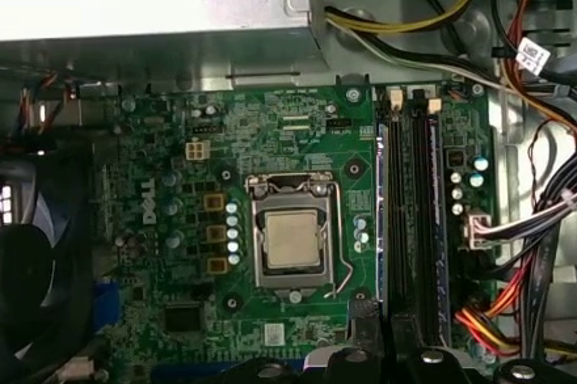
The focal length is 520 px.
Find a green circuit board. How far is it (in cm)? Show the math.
Position in the image: (177, 223)
Edges: (101, 241), (377, 229)
Apparent size = sqrt((377 - 101)^2 + (241 - 229)^2) = 276 px
True size ≈ 16.0 cm
Depth = focal length * true size / apparent size = 520 * 16.0 / 276 = 30.1 cm
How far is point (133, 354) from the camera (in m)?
0.301
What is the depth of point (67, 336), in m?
0.232
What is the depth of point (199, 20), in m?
0.163
